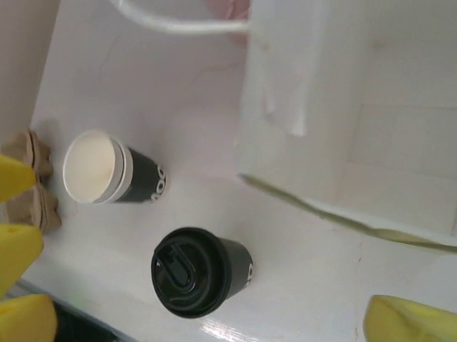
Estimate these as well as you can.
**Question:** Confirm or deny: the cup at pixel (x=103, y=171) is wider than 2 inches. Answer yes or no.
**Answer:** yes

**Question:** What's the overall length of the cup at pixel (x=103, y=171)? Use inches. A rough figure will do. Write numbers in words.
**Answer:** five inches

